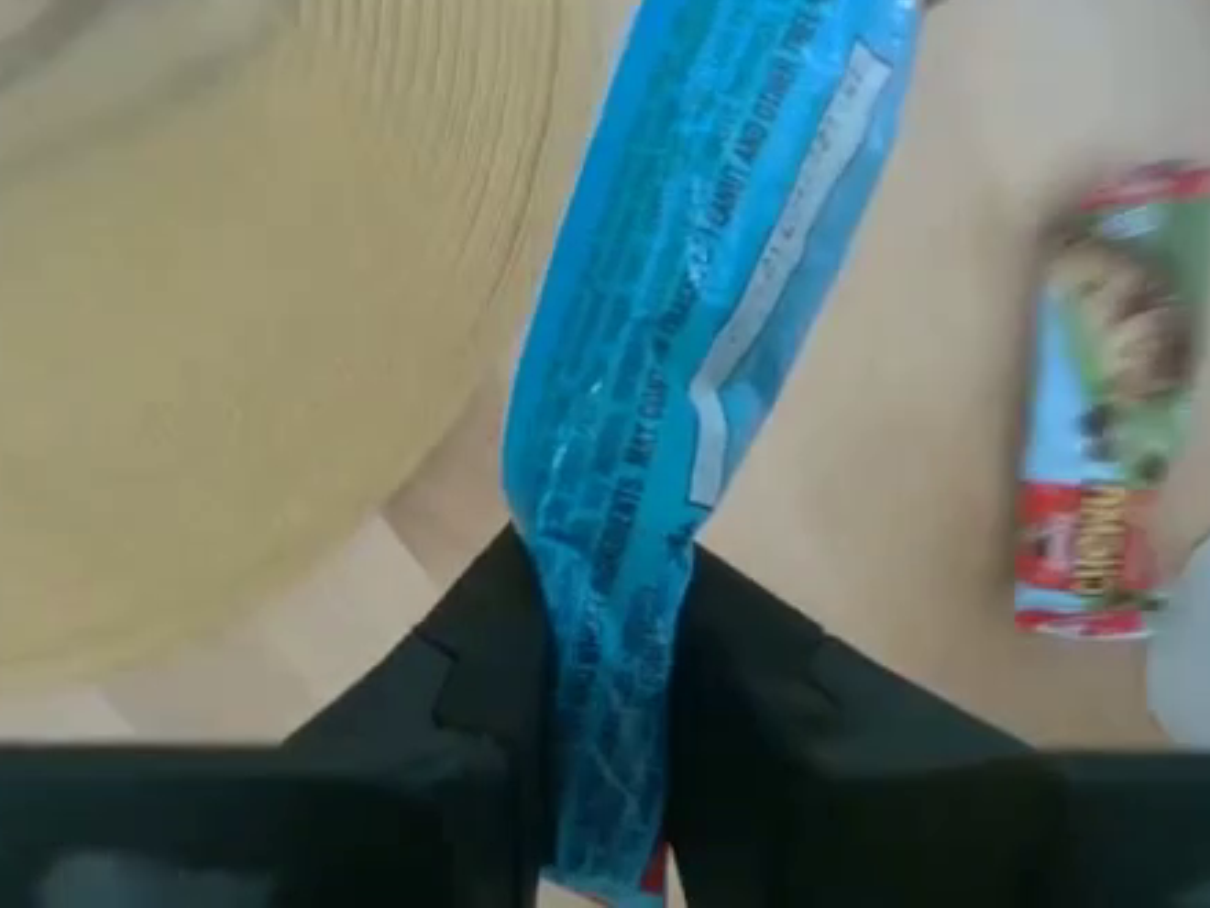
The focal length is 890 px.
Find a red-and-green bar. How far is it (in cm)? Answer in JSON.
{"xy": [1106, 400], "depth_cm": 22.5}
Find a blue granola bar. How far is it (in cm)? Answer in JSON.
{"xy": [708, 249], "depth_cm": 7.5}
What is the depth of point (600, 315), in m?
0.078
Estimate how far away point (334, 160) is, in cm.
21.8
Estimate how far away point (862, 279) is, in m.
0.237
